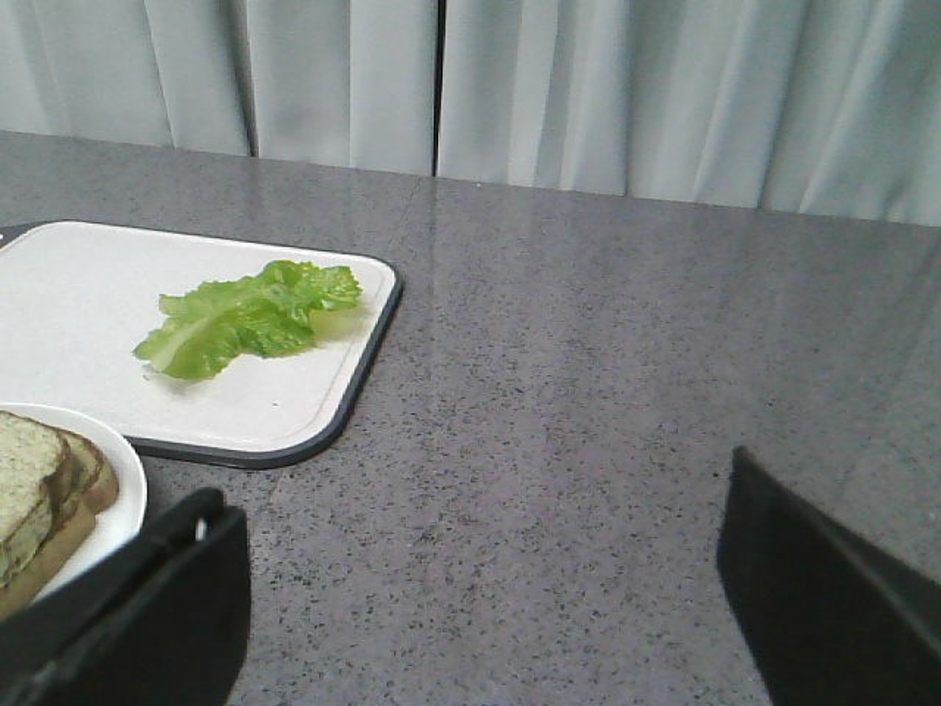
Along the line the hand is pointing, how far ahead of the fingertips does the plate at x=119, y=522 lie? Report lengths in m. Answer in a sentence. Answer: The axial distance from the jaws to the plate at x=119, y=522 is 0.187 m.
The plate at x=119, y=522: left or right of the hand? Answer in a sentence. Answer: To reach the plate at x=119, y=522, the hand has to go left.
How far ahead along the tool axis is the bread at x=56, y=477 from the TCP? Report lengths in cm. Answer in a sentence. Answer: Along the tool axis, the bread at x=56, y=477 sits beyond the tool tip by 18.3 cm.
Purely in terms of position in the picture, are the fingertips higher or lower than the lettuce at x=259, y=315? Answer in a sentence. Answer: In the picture, the fingertips appear lower than the lettuce at x=259, y=315.
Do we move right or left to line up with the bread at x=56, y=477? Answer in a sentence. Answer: To reach the bread at x=56, y=477, the hand has to go left.
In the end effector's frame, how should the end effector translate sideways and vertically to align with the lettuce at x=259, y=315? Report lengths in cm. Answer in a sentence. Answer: To center the lettuce at x=259, y=315 on the tool axis, the gripper moves 14.3 cm left and 8.5 cm down.
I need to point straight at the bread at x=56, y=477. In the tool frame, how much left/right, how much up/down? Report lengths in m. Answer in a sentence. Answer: In the end effector's frame, pointing the fingers straight at the bread at x=56, y=477 calls for a shift of 0.186 m left and 0.102 m down.
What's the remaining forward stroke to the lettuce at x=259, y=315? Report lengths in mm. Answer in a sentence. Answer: Projected onto the approach axis, the distance from the fingertips to the lettuce at x=259, y=315 comes to 356 mm.
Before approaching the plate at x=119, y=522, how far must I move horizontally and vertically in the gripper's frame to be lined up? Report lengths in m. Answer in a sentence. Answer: To line the gripper up with the plate at x=119, y=522 in its own frame, it should move 0.164 m left and 0.128 m down.
